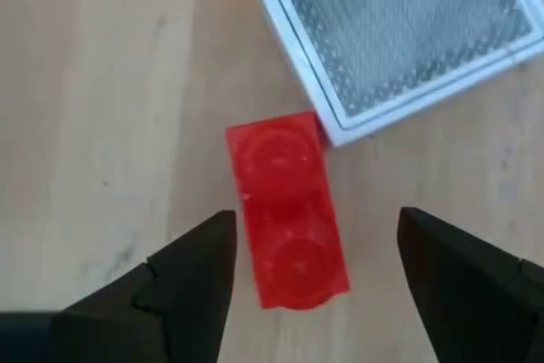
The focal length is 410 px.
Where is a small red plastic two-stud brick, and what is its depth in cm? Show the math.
Position in the image: (287, 226)
Opposite edges: (272, 118), (309, 308)
Size in the image = sqrt((309 - 272)**2 + (308 - 118)**2) = 194 px
Actual size ~ 5.9 cm
Distance from the camera = focal length * actual size / size in the image = 410 * 5.9 / 194 = 12.5 cm
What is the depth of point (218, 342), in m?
0.089
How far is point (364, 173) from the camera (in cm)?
15.8
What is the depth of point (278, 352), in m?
0.154
